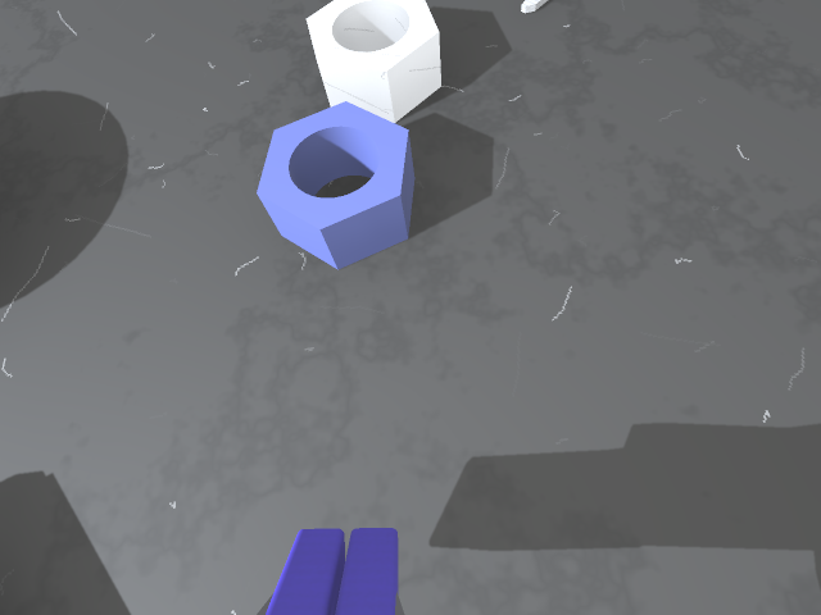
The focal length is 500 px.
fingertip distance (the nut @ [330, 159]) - 11.0cm
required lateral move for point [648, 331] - right
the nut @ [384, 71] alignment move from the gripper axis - 0.5cm to the right / 11.4cm up
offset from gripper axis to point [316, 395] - 1.2cm to the left / 2.3cm up
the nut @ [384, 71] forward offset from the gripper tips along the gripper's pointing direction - 6.5cm
